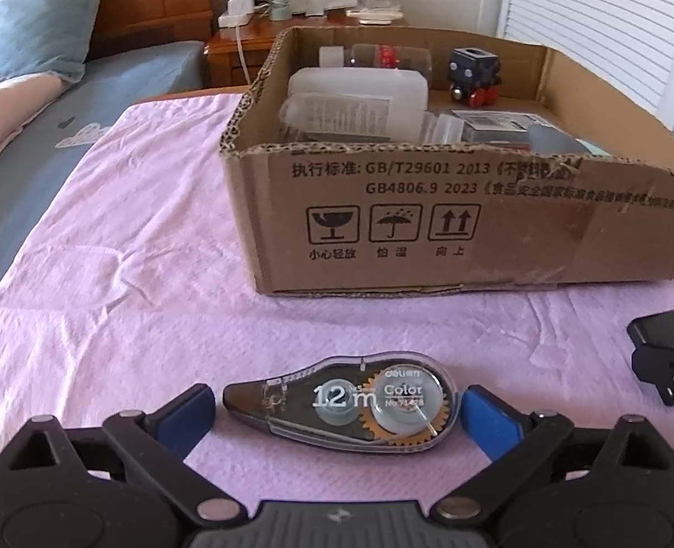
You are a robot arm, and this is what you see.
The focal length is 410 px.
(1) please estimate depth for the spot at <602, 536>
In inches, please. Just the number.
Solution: 1.7
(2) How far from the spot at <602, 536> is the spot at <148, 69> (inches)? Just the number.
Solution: 35.2
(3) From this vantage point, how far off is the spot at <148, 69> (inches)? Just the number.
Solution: 27.0
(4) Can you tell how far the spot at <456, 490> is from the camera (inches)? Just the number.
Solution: 2.5
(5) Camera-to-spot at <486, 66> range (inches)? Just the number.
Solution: 11.2
